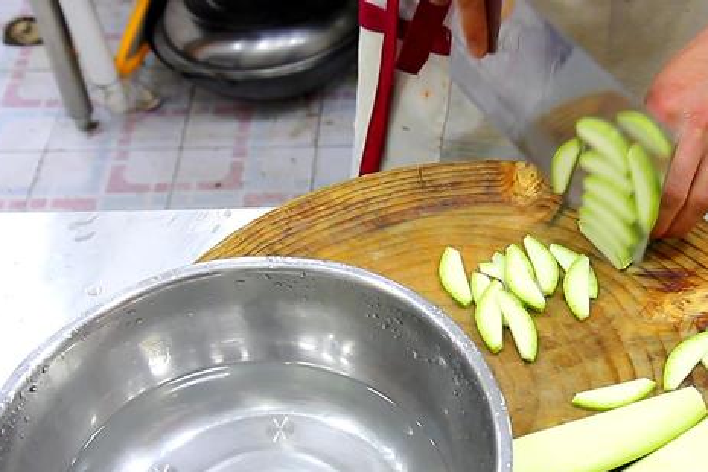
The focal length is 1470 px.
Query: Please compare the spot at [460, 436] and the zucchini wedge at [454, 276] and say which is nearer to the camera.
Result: the spot at [460, 436]
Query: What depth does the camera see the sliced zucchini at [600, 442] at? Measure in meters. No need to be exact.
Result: 0.94 m
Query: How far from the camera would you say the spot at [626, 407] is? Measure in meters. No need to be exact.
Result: 0.97 m
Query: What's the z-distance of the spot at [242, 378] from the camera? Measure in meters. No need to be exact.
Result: 0.96 m
